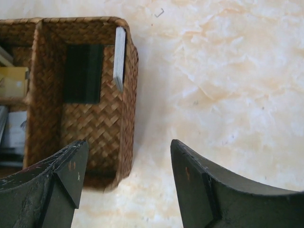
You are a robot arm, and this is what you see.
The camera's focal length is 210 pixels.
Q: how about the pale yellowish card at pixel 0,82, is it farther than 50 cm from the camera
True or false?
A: False
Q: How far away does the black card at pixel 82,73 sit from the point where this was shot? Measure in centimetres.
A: 28.9 cm
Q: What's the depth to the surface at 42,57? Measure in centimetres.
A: 23.3 cm
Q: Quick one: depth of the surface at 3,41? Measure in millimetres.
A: 281 mm
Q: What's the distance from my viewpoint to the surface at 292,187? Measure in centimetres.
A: 27.9 cm
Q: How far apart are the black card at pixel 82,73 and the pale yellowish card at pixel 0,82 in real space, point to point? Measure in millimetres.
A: 134 mm
